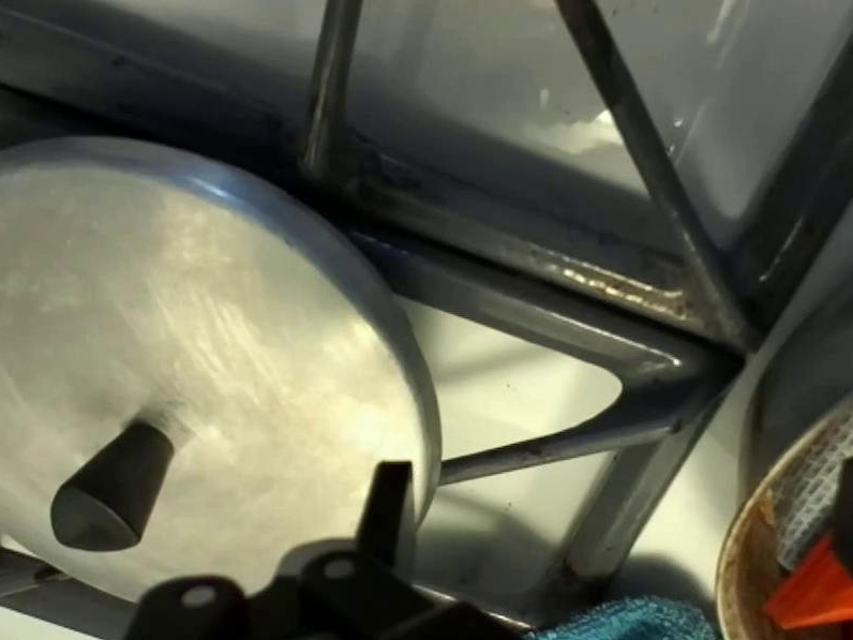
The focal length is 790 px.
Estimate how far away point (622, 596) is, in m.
0.292
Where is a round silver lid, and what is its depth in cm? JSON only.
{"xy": [219, 322], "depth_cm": 19.5}
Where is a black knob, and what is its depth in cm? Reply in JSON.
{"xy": [111, 488], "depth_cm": 19.1}
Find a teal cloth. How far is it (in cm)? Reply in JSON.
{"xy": [635, 630], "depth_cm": 26.1}
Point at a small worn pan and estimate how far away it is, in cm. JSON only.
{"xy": [749, 569], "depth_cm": 20.0}
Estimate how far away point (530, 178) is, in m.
0.231
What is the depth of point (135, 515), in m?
0.193
